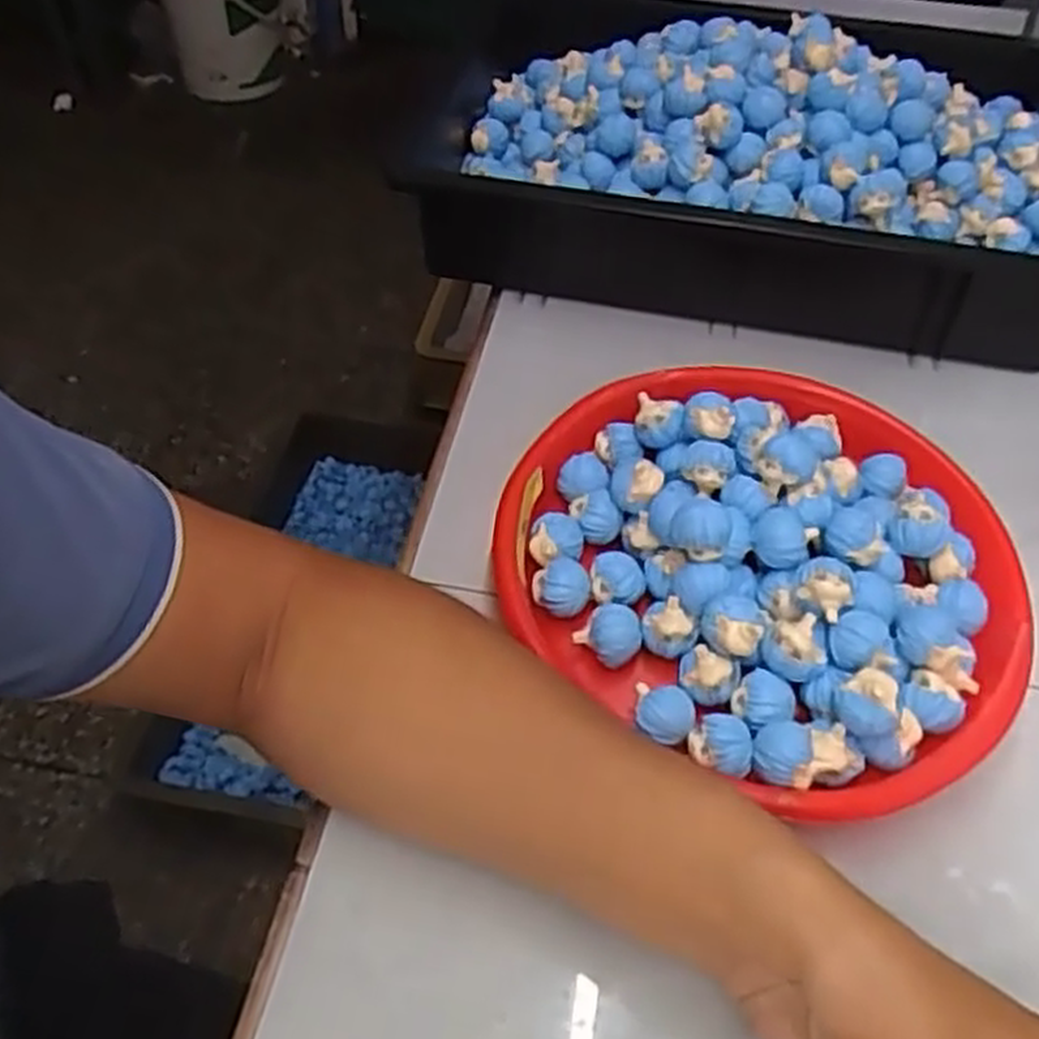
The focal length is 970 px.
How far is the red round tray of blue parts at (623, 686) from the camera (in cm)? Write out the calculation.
Endpoints: (541, 431), (1012, 725)
Actual size: about 28.0 cm
Apparent size = sqrt((1012 - 541)^2 + (725 - 431)^2) = 555 px
Depth = focal length * actual size / apparent size = 970 * 28.0 / 555 = 48.9 cm
